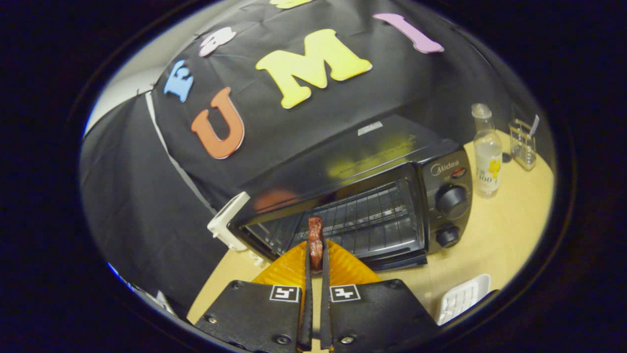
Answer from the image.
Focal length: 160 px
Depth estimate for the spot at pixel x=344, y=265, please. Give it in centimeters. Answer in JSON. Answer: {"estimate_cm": 9.4}
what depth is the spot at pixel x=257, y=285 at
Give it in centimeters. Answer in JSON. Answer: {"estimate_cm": 6.2}
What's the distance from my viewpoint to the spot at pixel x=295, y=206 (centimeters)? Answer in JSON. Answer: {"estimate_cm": 17.9}
